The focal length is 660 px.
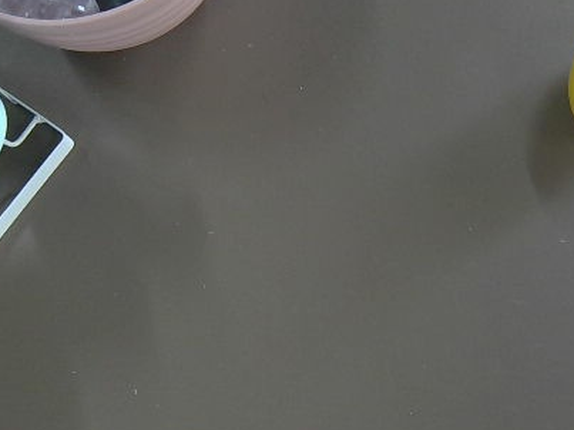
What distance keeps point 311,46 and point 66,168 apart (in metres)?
0.19

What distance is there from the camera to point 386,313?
0.41m

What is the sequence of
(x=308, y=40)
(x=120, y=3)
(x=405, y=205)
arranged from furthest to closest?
(x=308, y=40), (x=405, y=205), (x=120, y=3)

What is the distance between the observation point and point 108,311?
433 mm

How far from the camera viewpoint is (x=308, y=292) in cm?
42.3

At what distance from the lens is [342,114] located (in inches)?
17.85

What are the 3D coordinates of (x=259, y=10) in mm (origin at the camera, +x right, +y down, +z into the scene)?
(-19, -145, 480)

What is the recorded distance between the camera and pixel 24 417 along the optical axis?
42.0 cm

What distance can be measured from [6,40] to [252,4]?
0.586ft

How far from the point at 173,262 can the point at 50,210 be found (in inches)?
3.65

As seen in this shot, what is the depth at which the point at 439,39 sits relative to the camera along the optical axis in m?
0.46

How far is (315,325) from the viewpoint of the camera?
16.43 inches

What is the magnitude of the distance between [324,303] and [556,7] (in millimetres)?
262

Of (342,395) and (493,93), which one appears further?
(493,93)

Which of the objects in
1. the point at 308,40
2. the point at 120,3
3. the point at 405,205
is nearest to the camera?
the point at 120,3

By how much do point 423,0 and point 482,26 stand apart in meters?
0.04

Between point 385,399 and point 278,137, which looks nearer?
point 385,399

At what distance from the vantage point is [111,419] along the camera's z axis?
1.360 ft

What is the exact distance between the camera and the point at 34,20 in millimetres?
385

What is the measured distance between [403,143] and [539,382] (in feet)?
0.58

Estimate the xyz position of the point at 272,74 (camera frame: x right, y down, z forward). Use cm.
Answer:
(-1.0, -9.7, 46.6)

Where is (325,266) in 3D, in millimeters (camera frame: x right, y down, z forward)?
(25, 34, 426)
